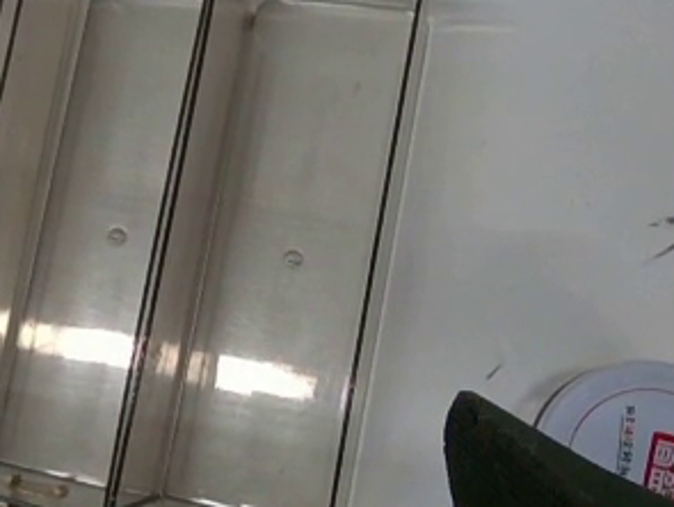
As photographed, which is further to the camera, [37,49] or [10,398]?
[37,49]

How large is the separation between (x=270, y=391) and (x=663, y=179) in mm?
175

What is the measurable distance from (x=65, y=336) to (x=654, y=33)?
10.76 inches

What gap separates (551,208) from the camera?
0.370 meters

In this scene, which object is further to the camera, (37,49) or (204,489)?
(37,49)

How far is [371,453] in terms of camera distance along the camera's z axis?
362 millimetres

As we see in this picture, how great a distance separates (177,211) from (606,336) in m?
0.182

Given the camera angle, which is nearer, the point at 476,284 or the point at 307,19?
the point at 476,284

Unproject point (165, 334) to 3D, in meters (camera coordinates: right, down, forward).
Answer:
(-0.074, 0.035, 0.378)

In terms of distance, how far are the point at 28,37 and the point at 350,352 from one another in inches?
8.23

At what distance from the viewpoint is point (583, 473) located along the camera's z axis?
0.355 feet

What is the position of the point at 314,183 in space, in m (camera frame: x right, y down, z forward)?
(-0.011, -0.029, 0.382)

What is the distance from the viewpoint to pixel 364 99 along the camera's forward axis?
0.386 m

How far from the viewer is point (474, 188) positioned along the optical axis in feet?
1.230

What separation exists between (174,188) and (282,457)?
0.386ft

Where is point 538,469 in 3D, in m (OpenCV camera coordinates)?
(0.023, 0.026, 0.109)

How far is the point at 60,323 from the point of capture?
1.258ft

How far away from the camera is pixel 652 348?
358 mm

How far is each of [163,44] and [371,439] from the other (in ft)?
0.641

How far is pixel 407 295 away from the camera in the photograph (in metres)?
0.370

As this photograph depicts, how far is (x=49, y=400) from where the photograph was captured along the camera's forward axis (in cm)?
37.8
